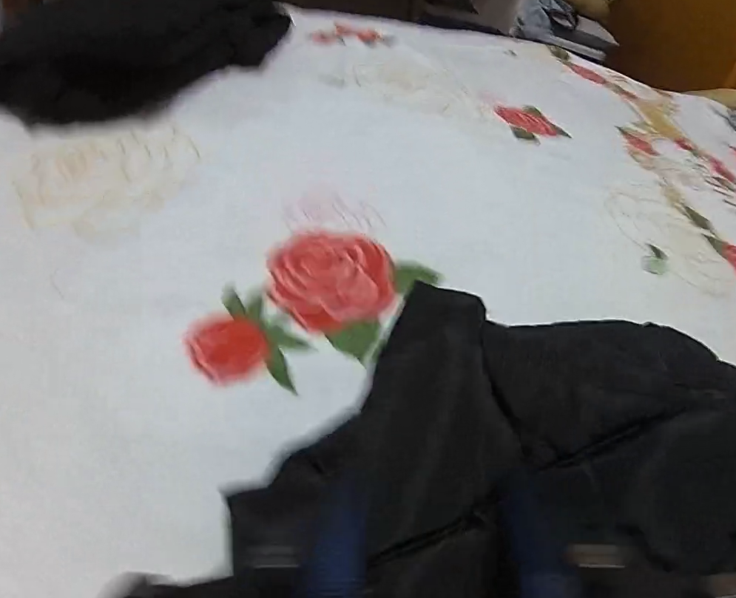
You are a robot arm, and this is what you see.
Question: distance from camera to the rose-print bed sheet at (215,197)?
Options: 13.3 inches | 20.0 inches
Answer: 13.3 inches

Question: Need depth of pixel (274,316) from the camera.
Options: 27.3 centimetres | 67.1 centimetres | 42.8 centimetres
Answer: 27.3 centimetres

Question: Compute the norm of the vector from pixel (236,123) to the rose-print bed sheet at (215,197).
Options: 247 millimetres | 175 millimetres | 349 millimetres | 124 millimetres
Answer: 124 millimetres

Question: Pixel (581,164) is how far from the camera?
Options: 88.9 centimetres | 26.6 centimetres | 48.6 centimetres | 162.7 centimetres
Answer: 48.6 centimetres

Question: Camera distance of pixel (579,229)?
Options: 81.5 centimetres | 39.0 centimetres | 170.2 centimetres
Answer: 39.0 centimetres

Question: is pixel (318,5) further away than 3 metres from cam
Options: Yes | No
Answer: No

